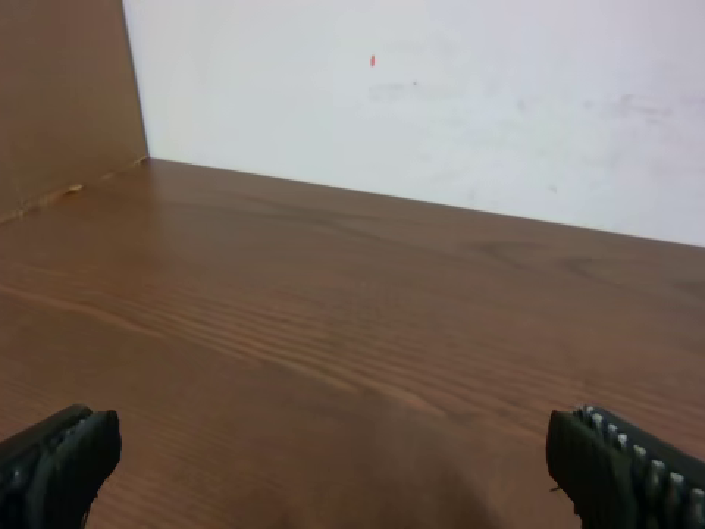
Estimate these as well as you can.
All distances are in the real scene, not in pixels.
distance the point at (547, 404) to the point at (426, 78): 15 inches.
the point at (345, 128) depth estimate: 24 inches.
straight-line distance the point at (497, 325) to the point at (435, 409): 5 inches.
distance from camera to the point at (638, 268): 20 inches.
larger camera distance the point at (426, 78) or the point at (435, 409): The point at (426, 78).
